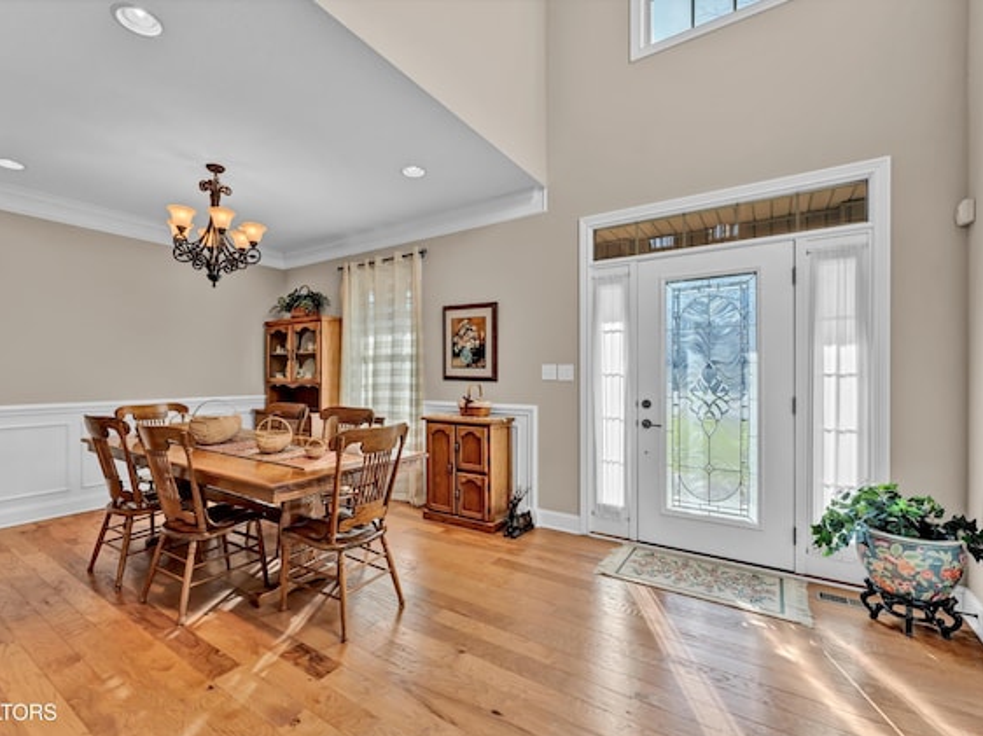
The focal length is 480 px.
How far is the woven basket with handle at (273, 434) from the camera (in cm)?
262.8
